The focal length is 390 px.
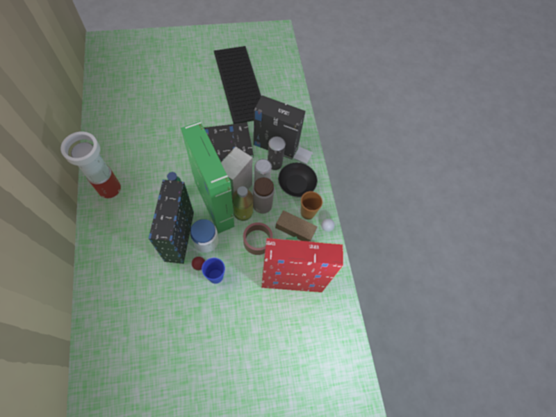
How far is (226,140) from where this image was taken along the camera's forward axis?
1.379 m

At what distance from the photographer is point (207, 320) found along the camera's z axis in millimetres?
1141

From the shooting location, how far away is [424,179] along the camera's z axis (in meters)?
2.200

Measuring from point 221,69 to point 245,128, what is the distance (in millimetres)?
289

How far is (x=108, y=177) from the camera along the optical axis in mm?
1189

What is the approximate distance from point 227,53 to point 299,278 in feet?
3.191

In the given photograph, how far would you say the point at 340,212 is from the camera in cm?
208.2

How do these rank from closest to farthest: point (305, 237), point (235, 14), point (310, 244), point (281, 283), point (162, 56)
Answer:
point (310, 244) < point (281, 283) < point (305, 237) < point (162, 56) < point (235, 14)

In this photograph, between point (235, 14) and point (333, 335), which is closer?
point (333, 335)

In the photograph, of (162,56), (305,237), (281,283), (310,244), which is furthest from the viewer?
(162,56)

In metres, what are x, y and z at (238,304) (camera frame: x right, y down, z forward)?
(-0.119, 0.286, 1.165)

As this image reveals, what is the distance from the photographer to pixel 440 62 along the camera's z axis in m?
2.577

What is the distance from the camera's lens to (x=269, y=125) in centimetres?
126.0

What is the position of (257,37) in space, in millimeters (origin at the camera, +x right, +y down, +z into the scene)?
(-84, -702, 1615)

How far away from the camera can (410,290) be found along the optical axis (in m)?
1.932

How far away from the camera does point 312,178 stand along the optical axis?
1336mm

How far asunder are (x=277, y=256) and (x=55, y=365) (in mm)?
635

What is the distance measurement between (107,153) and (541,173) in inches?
90.54

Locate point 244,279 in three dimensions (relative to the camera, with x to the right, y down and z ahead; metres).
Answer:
(-0.101, 0.217, 1.198)

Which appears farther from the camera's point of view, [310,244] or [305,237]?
[305,237]

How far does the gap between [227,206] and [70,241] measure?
49.5 centimetres

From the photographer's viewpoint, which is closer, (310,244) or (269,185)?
(310,244)

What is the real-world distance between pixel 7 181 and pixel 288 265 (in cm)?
66.2
